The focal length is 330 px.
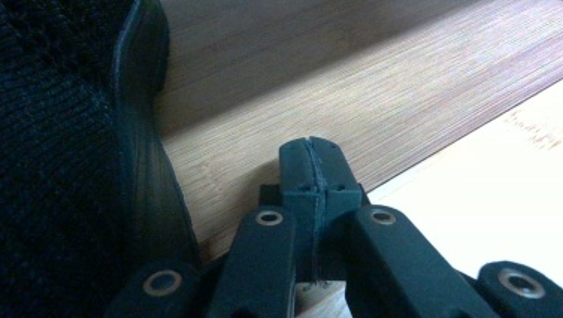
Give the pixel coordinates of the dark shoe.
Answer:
[42,163]

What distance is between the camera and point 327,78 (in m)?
0.14

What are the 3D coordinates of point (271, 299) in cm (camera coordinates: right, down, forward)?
(-0.2, 2.2, 5.1)

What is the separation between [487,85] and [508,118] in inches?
0.76

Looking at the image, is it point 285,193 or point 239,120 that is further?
point 239,120

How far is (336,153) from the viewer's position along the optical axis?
0.09m

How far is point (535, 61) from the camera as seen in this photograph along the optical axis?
5.76 inches

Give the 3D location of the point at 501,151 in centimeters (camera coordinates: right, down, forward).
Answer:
(8.0, -0.3, 11.9)

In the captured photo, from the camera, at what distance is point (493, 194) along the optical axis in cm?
11.4

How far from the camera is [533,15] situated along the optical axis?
0.537ft

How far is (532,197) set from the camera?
0.11 m

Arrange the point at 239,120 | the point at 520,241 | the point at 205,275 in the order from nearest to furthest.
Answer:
1. the point at 205,275
2. the point at 520,241
3. the point at 239,120

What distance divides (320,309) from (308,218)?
0.03 meters

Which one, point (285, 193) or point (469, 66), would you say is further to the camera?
point (469, 66)

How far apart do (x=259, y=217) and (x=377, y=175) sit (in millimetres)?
61

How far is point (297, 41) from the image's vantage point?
0.16 metres

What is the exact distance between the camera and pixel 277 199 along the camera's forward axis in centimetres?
8.4

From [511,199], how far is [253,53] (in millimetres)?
121
